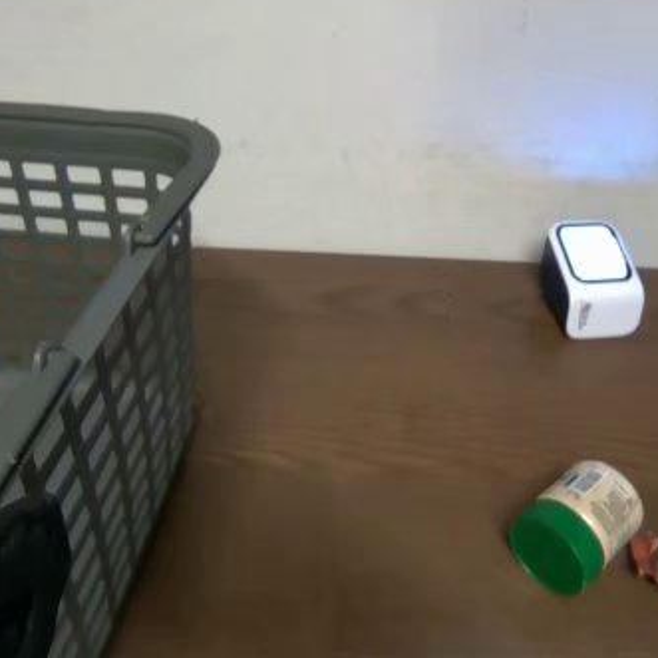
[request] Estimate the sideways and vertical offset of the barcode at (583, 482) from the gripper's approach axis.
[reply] Right: 6in, down: 10in.
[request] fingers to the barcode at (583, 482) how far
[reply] 17in.
